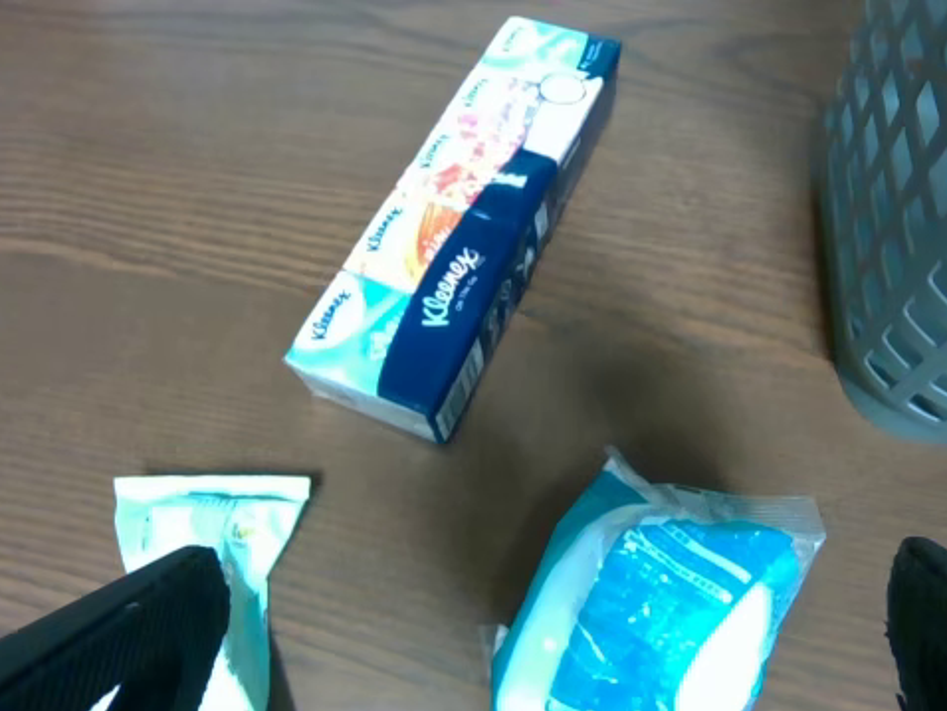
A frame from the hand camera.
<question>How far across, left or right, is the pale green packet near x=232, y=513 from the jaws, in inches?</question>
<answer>5 inches to the left.</answer>
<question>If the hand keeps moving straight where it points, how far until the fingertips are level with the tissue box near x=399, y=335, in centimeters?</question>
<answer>Approx. 20 centimeters.</answer>
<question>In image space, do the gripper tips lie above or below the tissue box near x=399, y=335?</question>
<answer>Below.</answer>
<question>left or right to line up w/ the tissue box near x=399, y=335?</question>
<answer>Left.</answer>
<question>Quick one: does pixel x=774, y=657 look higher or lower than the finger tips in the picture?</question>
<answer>Lower.</answer>
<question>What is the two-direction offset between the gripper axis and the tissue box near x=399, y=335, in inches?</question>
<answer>2 inches to the left, 2 inches down.</answer>
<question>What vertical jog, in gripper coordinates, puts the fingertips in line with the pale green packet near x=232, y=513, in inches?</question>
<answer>4 inches down.</answer>
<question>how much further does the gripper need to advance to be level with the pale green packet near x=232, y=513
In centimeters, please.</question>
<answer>Approx. 15 centimeters.</answer>
